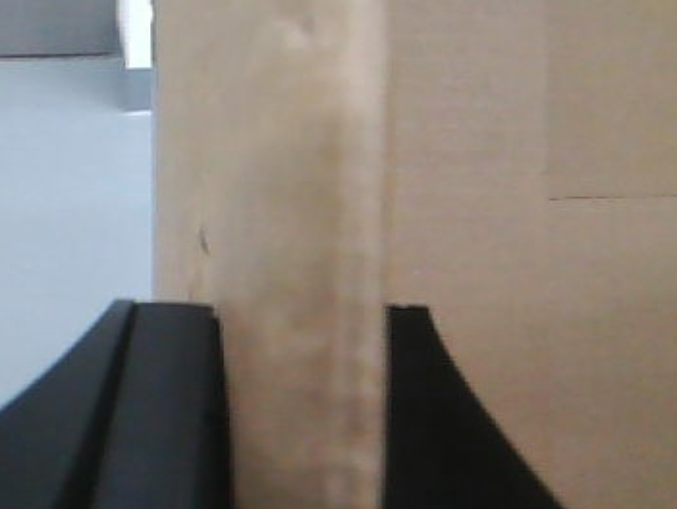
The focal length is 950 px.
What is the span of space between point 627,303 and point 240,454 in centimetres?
29.9

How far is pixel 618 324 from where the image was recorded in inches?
14.52

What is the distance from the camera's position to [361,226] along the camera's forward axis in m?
0.081

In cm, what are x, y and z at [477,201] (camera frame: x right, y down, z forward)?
(5.0, -1.9, 35.1)

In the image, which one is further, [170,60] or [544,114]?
[544,114]

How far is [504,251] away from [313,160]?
278 millimetres

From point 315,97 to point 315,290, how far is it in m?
0.017

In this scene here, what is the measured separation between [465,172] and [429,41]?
0.161ft

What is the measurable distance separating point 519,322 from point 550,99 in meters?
0.083

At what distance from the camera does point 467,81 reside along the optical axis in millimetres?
342

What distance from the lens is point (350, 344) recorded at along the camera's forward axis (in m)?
0.082

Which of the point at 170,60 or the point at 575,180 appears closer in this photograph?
the point at 170,60

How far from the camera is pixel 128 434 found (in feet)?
0.286

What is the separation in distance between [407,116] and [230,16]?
23.4 cm

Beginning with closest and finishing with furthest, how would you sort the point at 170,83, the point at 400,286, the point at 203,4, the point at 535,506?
the point at 535,506 < the point at 203,4 < the point at 170,83 < the point at 400,286

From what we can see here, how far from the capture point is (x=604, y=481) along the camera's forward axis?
37.0 cm

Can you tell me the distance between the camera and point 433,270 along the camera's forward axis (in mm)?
349

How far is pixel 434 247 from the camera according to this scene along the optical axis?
349 mm

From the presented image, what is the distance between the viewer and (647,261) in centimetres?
37.2

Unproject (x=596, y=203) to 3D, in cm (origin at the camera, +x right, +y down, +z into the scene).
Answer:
(9.6, -2.0, 36.8)

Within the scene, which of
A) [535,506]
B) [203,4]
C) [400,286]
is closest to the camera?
[535,506]

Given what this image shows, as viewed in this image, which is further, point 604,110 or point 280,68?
point 604,110

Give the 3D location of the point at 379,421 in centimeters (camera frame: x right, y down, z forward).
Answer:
(0.3, 1.4, 8.1)
